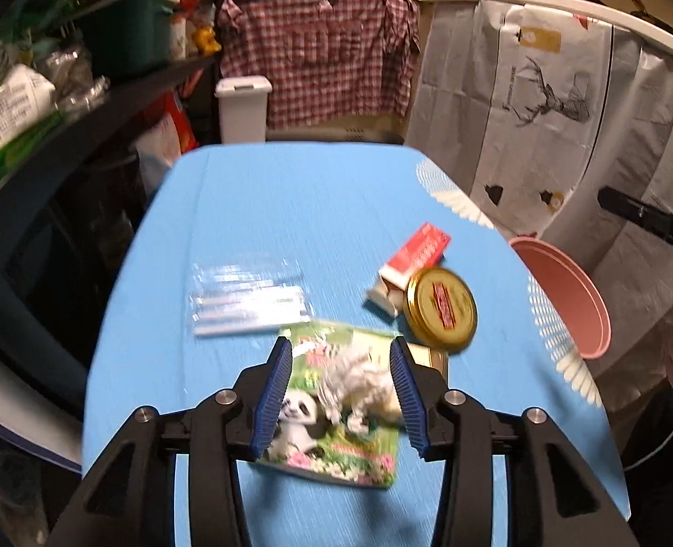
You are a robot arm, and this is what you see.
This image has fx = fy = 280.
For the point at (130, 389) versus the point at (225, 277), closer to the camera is the point at (130, 389).
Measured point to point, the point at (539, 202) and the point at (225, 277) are 679 millimetres apart.
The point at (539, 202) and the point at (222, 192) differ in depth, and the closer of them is the point at (222, 192).
